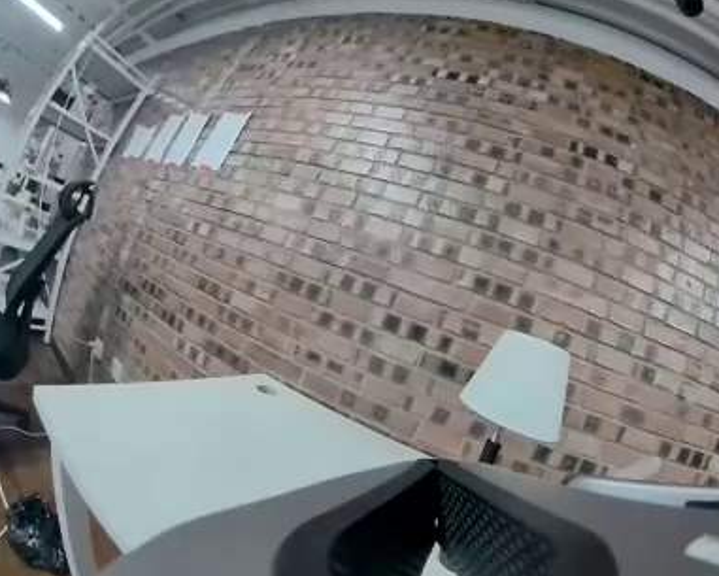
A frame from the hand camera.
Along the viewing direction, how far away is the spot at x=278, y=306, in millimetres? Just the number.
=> 906
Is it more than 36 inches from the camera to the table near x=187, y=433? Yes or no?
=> No.
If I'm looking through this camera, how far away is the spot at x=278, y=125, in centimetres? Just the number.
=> 111.7
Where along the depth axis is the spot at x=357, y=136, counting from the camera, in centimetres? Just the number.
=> 96.1
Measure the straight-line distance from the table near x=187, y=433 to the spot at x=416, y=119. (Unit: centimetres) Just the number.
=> 104.6
